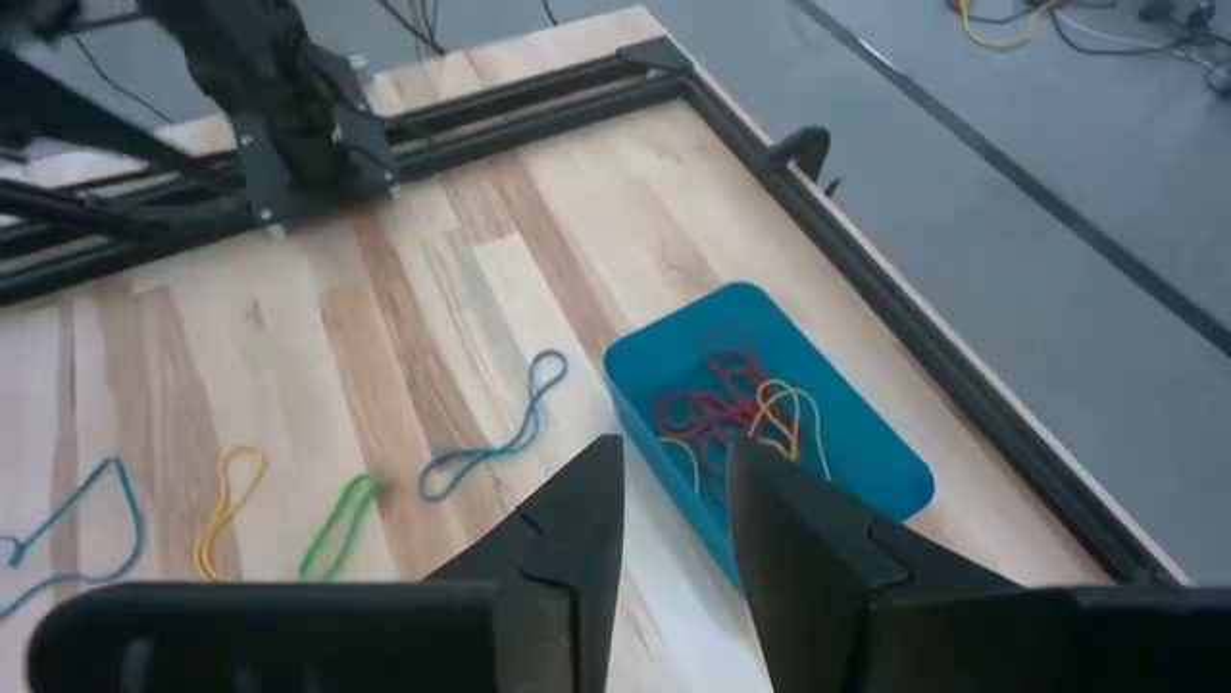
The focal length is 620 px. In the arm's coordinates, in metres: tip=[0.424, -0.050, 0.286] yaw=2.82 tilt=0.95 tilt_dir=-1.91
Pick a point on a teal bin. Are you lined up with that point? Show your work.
Teal bin: pixel (656, 359)
Spot straight below the gripper: (623, 673)
Gap right in the image: about 0.023 m
Gap up in the image: about 0.195 m
Image right, in the arm's axes = (cos(yaw), sin(yaw)) = (cos(2.82), sin(2.82)) = (-0.949, 0.316)
Image up, in the arm's axes = (-sin(yaw), cos(yaw)) = (-0.316, -0.949)
Move = gap right * image right + gap up * image up = 0.023 * (-0.949, 0.316) + 0.195 * (-0.316, -0.949) = (-0.083, -0.178) m
New position = tip + move = (0.424, -0.050) + (-0.083, -0.178) = (0.341, -0.228) m
Distance to move = sqrt((-0.083)^2 + (-0.178)^2) = 0.196 m
Lined up (within 0.02 m)? 0.196 >= 0.02, so no
